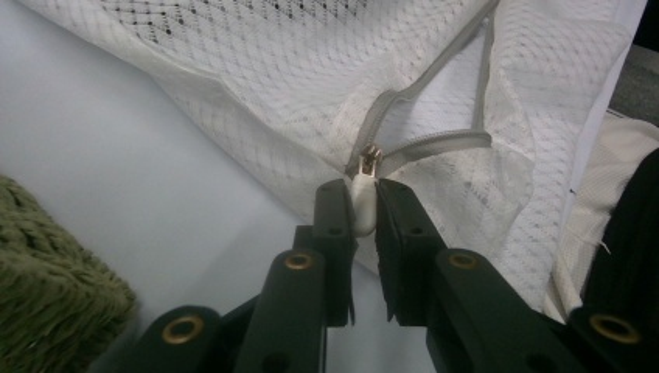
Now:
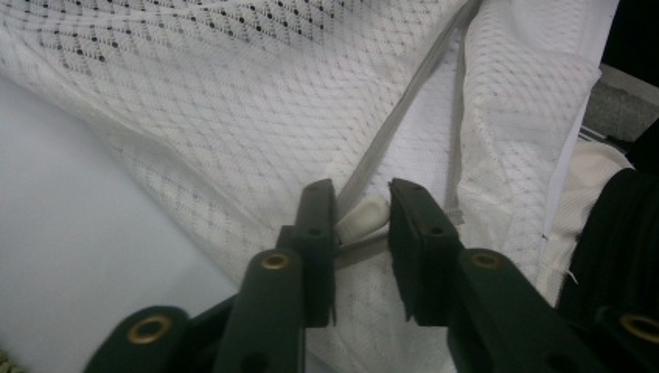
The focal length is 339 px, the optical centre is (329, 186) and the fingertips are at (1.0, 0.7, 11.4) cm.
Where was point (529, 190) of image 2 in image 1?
[556, 147]
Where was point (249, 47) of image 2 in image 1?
[291, 22]
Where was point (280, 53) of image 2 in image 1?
[317, 32]
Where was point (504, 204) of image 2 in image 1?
[528, 153]
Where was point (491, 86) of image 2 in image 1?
[518, 48]
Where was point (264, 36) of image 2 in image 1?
[305, 14]
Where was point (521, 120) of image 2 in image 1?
[547, 81]
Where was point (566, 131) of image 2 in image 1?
[594, 94]
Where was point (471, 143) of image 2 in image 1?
[495, 102]
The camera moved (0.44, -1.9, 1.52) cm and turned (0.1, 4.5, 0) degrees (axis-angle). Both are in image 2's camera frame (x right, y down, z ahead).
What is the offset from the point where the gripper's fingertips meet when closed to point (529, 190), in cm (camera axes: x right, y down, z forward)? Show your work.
Same point in image 1: (556, 147)
Lens distortion: small
Without the rotation = (556, 147) rotated by (-0.1, -4.5, 0) degrees = (519, 149)
Parallax in y = 149 - 190 = -41 px
Pixels from centre = 149 - 186 = -37 px
Depth = (focal length * move down - pixels from centre * move ahead) / parallax = (339 * (-1.9) - (-37) * 1.52) / (-41) = (-644.1 - (-56.24)) / (-41) = -587.86 / (-41) = 14.3 cm
Right of the camera = (x - centre x) * depth / focal length = (529 - 329) * 14.3 / 339 = 8.4 cm
Down from the camera = (y - centre y) * depth / focal length = (190 - 186) * 14.3 / 339 = 0.2 cm
Offset = (right, down, depth) - fingertips = (8.4, 0.2, 14.3) - (1.0, 0.7, 11.4) = (7.4, -0.5, 2.9) cm
Would closing now pinch that exact spot? no
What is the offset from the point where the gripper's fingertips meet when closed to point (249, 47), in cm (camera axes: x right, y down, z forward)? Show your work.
Same point in image 1: (291, 22)
Lens distortion: small
Without the rotation = (291, 22) rotated by (-0.1, -4.5, 0) degrees = (264, 21)
Parallax in y = 21 - 47 = -26 px
Pixels from centre = 21 - 186 = -165 px
Depth = (focal length * move down - pixels from centre * move ahead) / parallax = (339 * (-1.9) - (-165) * 1.52) / (-26) = (-644.1 - (-250.8)) / (-26) = -393.3 / (-26) = 15.1 cm
Right of the camera = (x - centre x) * depth / focal length = (249 - 329) * 15.1 / 339 = -3.6 cm
Down from the camera = (y - centre y) * depth / focal length = (47 - 186) * 15.1 / 339 = -6.2 cm
Offset = (right, down, depth) - fingertips = (-3.6, -6.2, 15.1) - (1.0, 0.7, 11.4) = (-4.6, -6.9, 3.7) cm
Would closing now pinch that exact spot? no
